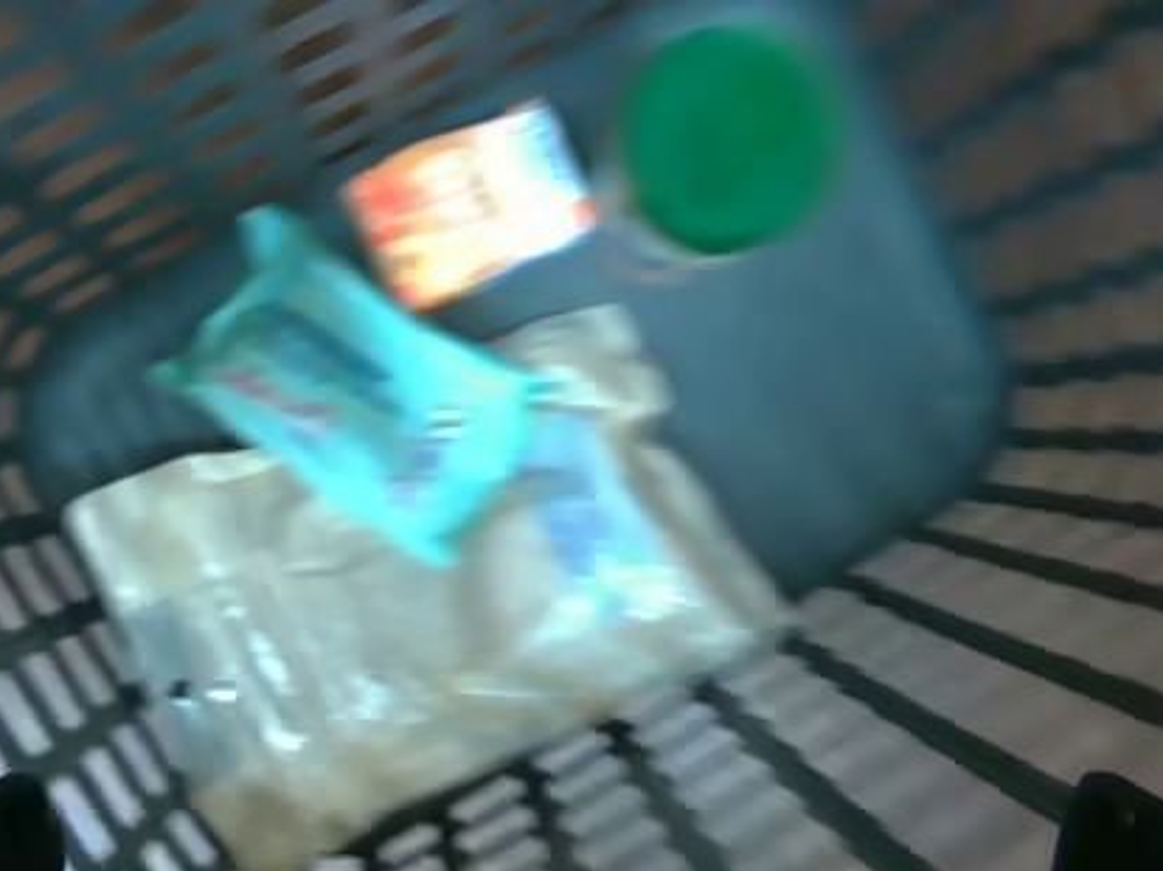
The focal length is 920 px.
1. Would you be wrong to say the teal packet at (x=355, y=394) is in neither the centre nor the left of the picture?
yes
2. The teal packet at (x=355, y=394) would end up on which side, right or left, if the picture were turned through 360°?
left
